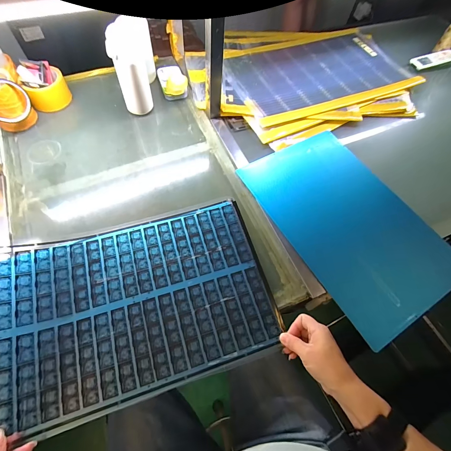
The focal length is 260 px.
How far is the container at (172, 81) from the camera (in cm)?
71.9
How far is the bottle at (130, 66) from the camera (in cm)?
61.0
